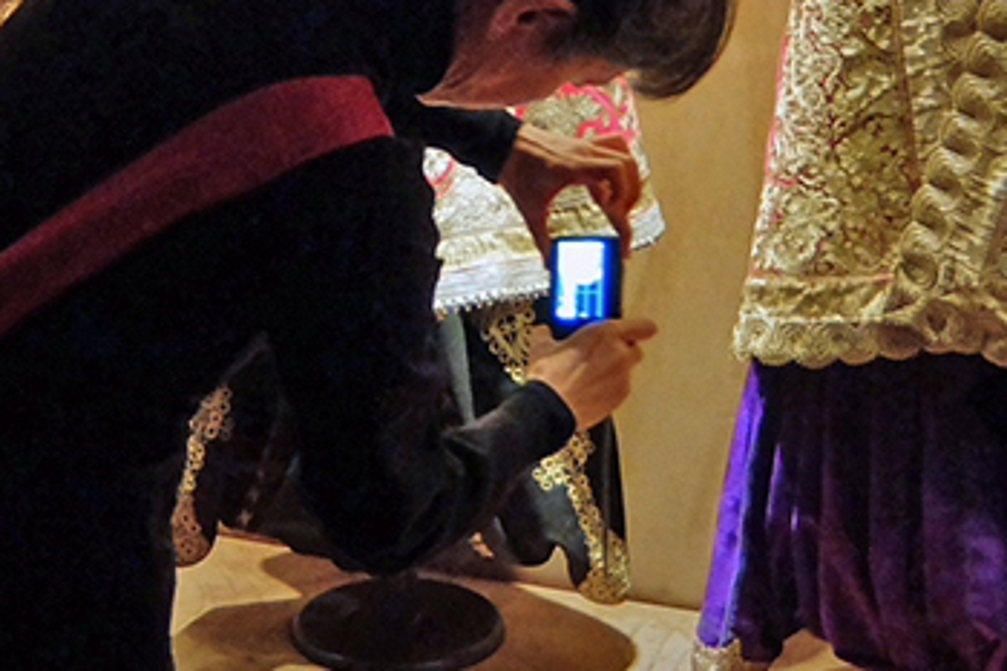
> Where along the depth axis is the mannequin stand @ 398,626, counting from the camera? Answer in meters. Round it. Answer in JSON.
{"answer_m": 2.7}
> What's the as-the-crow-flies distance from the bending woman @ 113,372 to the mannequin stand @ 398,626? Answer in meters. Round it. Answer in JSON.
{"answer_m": 1.2}
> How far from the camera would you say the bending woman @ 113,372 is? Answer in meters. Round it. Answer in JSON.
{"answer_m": 1.6}
